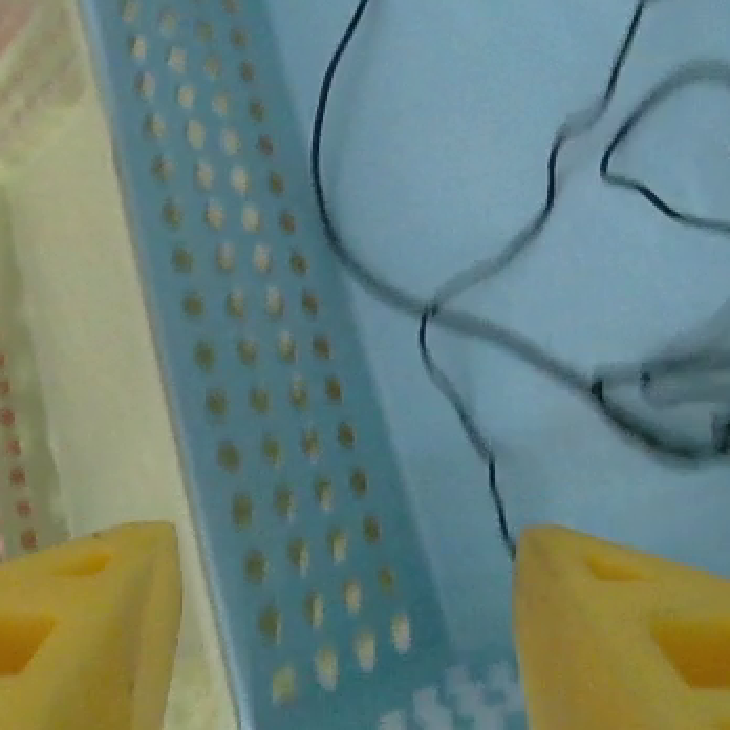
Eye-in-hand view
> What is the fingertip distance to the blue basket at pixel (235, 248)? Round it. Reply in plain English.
The separation between the fingertips and the blue basket at pixel (235, 248) measures 0.17 meters.
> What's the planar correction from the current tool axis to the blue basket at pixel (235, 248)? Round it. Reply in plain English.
The sideways and vertical offset from the gripper's axis to the blue basket at pixel (235, 248) is 0.03 meters to the left and 0.04 meters down.
